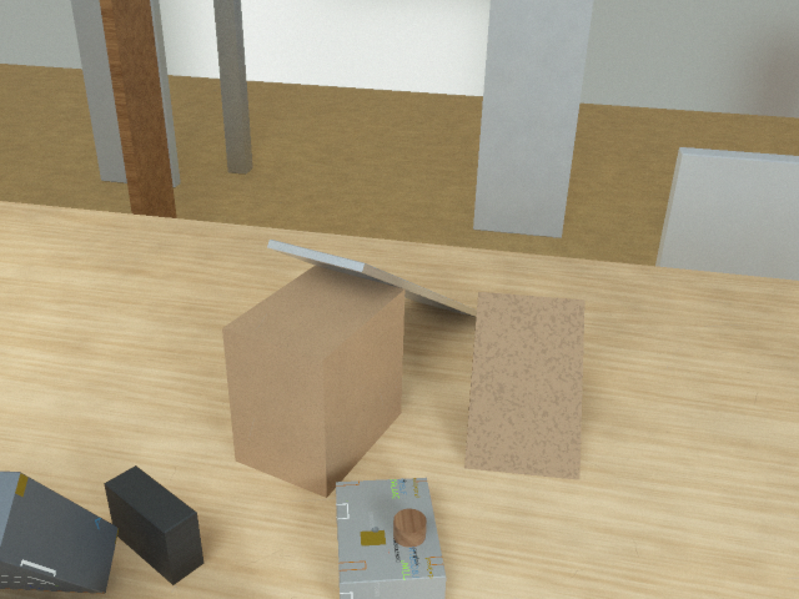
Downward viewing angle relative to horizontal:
28 deg
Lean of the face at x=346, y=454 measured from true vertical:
0 deg
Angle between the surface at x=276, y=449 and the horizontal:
90 deg
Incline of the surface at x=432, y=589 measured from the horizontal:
90 deg
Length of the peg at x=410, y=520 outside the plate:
0.4 inches
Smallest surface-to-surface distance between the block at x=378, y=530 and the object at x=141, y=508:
3.0 inches
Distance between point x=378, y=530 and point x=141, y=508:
5.1 inches
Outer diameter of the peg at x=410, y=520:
0.7 inches
